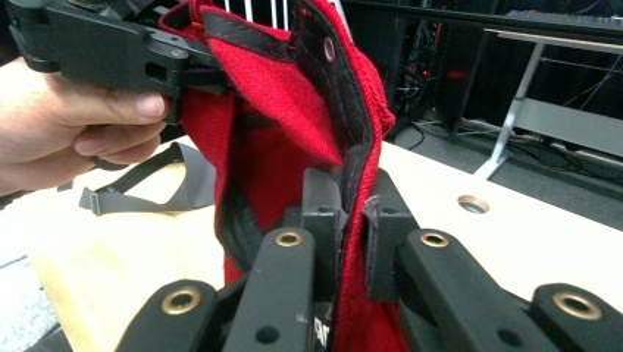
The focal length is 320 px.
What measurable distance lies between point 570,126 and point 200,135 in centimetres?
183.1

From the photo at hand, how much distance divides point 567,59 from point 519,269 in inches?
67.31

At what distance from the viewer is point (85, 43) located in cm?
13.1

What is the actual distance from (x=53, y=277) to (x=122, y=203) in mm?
132

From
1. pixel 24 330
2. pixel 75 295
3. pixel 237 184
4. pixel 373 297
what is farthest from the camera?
pixel 24 330

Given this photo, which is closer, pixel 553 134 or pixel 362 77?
pixel 362 77

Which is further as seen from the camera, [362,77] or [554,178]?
[554,178]

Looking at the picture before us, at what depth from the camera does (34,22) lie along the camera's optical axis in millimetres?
125

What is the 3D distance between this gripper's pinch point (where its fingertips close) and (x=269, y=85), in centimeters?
4.6

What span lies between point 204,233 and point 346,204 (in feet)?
1.33

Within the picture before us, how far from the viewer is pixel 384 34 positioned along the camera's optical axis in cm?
154.7

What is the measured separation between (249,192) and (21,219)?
508 mm

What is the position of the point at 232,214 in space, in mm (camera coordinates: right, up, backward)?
(-40, -20, -166)

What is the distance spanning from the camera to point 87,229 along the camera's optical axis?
18.03 inches

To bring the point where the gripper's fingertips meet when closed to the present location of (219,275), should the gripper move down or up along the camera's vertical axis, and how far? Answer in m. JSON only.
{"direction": "down", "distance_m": 0.117}

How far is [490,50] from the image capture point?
1901mm

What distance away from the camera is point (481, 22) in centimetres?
103.1

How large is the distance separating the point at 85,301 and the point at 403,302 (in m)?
0.41

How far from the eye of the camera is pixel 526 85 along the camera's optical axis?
1482 mm

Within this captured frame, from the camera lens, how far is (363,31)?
159.2 cm

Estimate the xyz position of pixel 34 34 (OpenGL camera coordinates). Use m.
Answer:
(-0.111, 0.057, -0.127)

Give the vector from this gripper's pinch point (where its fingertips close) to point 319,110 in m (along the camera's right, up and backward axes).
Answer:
(-0.006, 0.031, -0.006)

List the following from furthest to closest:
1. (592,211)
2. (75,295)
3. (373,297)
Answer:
(592,211)
(75,295)
(373,297)

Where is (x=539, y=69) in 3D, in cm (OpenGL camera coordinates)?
(122.0, 56.6, -168.8)

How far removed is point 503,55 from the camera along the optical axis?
1863 millimetres

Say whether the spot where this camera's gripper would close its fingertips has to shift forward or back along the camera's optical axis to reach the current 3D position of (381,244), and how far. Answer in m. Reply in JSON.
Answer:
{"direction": "back", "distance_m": 0.034}
